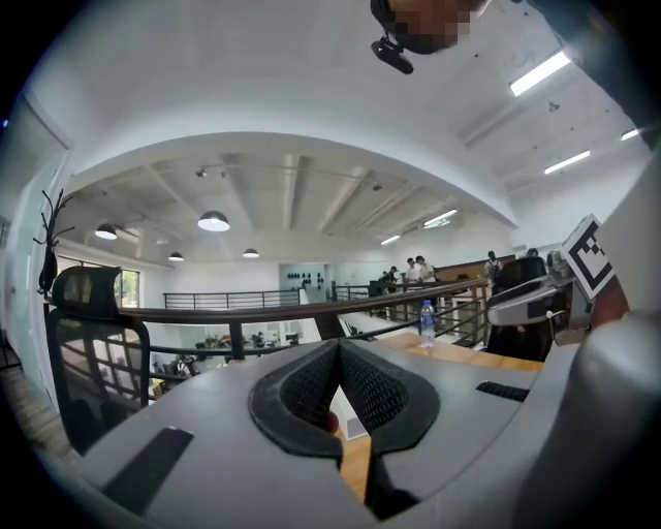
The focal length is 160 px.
Does point (269,294) sit beyond the 15 ft mark from the camera?
yes
Which sits in front relative to the camera, point (234,172) or point (255,283)?
point (234,172)
How far from the camera would you say point (453,257) is? Round it.
roughly 15 ft
depth from camera for point (225,161)
Round it.
roughly 8 ft
Compared to point (302,153), how much farther from the lens is point (252,269)? Round it.
roughly 15 ft
Q: distance between point (453,257) and point (252,269)? Round it.
roughly 25 ft
